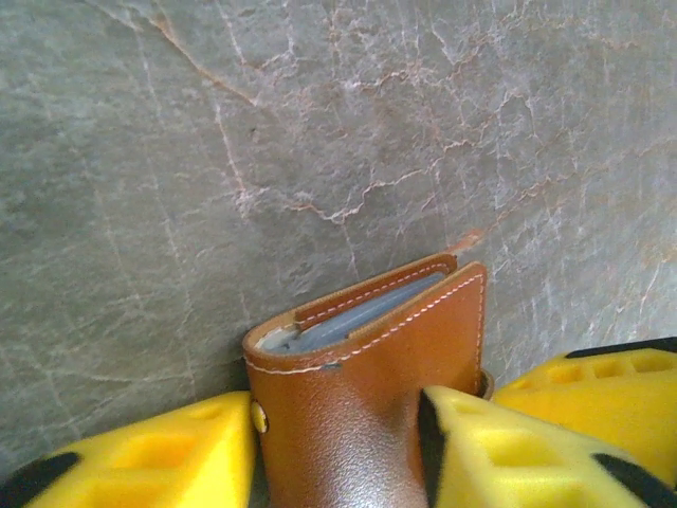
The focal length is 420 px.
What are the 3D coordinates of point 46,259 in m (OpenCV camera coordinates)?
(-0.047, 0.001, 0.068)

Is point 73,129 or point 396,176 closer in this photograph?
point 73,129

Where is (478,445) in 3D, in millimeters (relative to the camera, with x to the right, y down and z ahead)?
(23, 31, 67)

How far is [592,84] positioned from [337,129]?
0.147 m

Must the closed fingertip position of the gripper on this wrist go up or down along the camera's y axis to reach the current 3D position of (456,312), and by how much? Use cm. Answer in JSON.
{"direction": "up", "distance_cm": 2.0}

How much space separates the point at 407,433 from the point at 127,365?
64 mm

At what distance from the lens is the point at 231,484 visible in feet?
0.232

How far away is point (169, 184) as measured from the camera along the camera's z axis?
78 mm

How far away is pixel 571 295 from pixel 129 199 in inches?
7.78

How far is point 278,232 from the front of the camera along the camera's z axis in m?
0.094

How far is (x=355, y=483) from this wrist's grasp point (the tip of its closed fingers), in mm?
15

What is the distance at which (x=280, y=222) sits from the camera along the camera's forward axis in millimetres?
94

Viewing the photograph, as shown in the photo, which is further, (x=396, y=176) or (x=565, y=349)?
(x=565, y=349)

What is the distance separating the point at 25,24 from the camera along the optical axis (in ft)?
0.204

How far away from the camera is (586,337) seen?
0.218 metres

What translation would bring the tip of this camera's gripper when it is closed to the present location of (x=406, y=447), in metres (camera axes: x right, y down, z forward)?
(0.016, 0.011, 0.005)

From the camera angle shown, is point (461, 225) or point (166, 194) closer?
point (166, 194)

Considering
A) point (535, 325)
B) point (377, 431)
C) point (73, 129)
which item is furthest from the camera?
point (535, 325)

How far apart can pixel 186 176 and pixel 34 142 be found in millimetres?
24

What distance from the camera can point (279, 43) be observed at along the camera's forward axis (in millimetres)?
88

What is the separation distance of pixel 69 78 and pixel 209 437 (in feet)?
0.207

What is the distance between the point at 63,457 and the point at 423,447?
6.5cm

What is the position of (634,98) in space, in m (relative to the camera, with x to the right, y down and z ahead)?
(0.156, -0.081, 0.214)

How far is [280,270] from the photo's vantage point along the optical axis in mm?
96

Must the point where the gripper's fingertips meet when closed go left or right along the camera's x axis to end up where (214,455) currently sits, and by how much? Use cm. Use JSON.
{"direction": "left", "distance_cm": 2.0}

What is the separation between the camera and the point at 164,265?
80 millimetres

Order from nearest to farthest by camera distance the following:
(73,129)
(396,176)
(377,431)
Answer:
1. (73,129)
2. (377,431)
3. (396,176)
